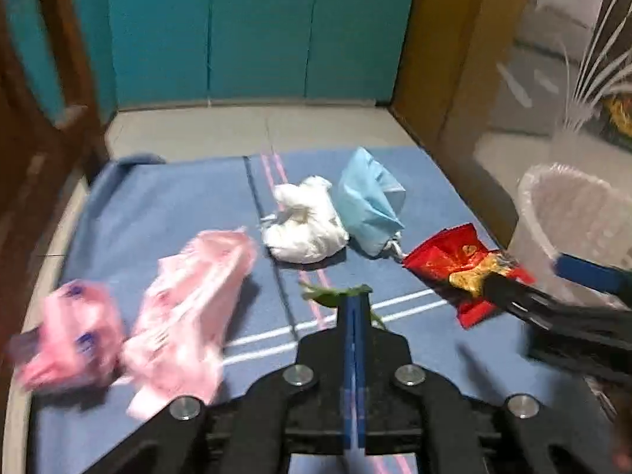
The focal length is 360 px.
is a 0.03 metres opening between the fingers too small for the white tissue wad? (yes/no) Yes.
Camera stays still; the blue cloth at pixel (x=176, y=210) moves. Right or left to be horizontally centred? Right.
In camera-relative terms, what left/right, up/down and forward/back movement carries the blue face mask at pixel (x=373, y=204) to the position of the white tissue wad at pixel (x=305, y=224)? 0.054 metres to the left, 0.016 metres down, 0.003 metres back.
